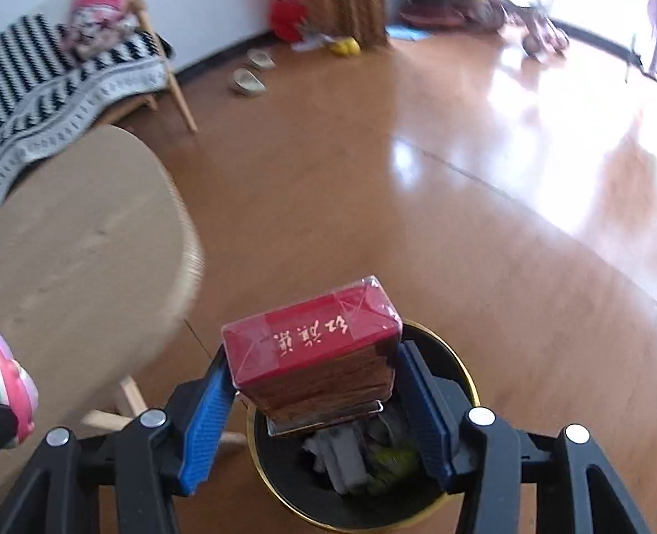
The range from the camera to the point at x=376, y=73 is 1.349 m.
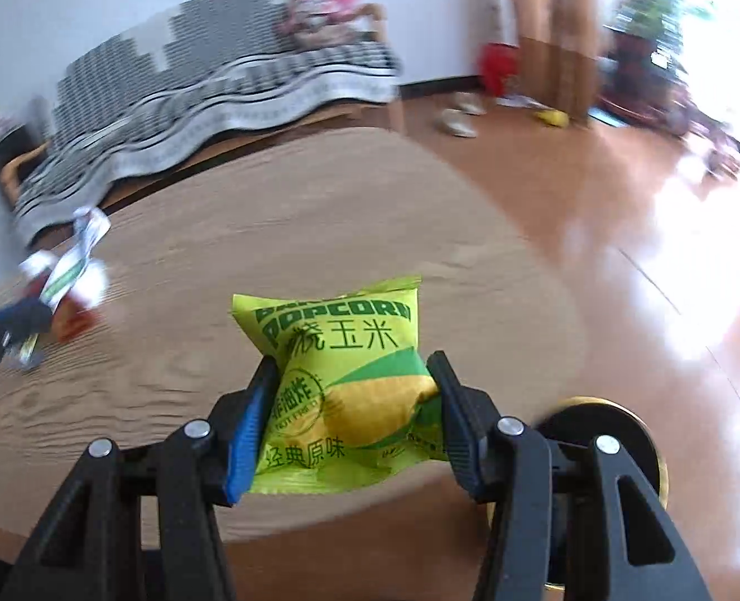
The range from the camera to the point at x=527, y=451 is 0.069 m.
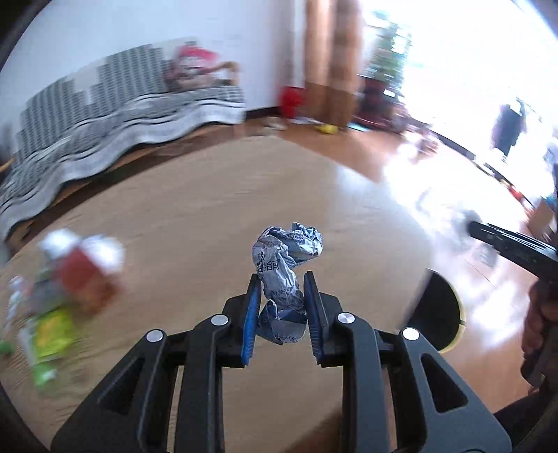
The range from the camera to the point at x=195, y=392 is 0.042 m.
